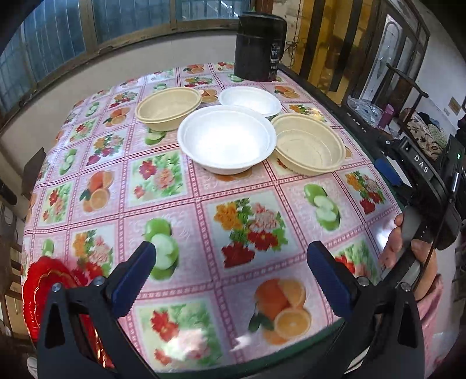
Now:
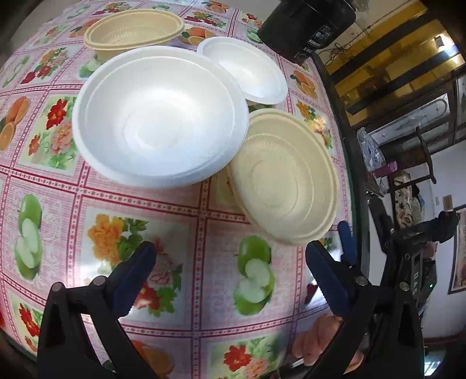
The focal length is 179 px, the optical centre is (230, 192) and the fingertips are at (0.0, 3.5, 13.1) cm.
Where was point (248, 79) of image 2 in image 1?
[257, 105]
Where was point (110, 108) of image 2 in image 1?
[195, 149]
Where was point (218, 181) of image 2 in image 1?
[273, 165]
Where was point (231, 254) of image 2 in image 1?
[302, 197]
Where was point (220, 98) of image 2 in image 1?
[252, 122]
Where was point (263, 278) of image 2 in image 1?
[328, 205]
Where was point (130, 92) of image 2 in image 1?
[201, 138]
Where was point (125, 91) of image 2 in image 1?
[199, 138]
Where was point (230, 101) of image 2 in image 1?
[257, 121]
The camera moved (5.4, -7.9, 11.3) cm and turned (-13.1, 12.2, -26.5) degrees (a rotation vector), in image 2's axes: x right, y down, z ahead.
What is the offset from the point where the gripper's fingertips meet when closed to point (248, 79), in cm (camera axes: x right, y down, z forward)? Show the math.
Match in image 1: (257, 105)
Lens distortion: too large to triangulate
Depth by eye ≈ 23.7 cm
Right of the camera ≈ 2.8 cm
Down from the camera ≈ -17.5 cm
Offset = (right, down, depth) - fingertips = (2.8, -17.5, 23.7) - (0.0, 3.5, 13.1) = (2.8, -21.0, 10.6) cm
Is that point where the fingertips would close? no
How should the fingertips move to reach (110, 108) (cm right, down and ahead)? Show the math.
Match in image 1: (195, 149)
Lens distortion: too large to triangulate
Depth by eye ≈ 12.8 cm
Right of the camera ≈ -11.4 cm
Down from the camera ≈ -8.0 cm
Offset = (right, down, depth) - fingertips = (-11.4, -8.0, 12.8) - (0.0, 3.5, 13.1) = (-11.4, -11.5, -0.3) cm
Is that point where the fingertips would close? no
